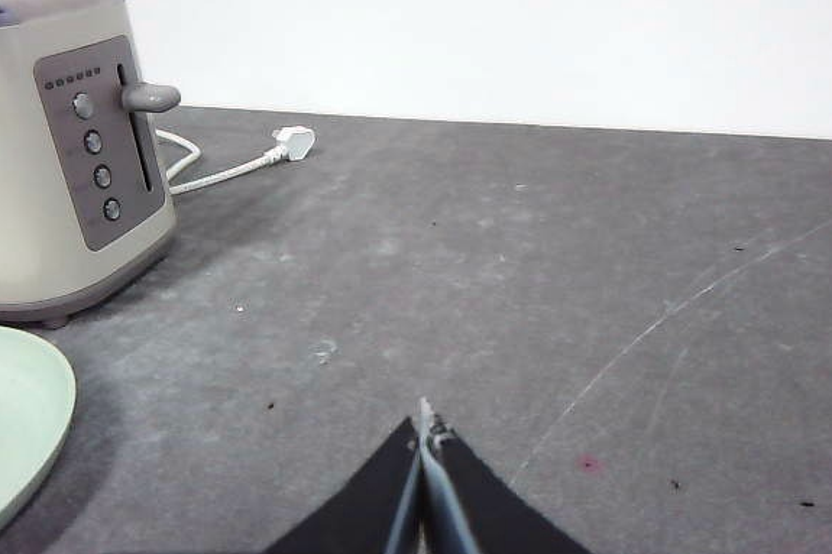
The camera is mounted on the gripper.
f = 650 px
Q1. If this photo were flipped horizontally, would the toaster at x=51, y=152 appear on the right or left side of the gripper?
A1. Right

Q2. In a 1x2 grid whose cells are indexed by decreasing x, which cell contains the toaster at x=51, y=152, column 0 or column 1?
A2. Column 1

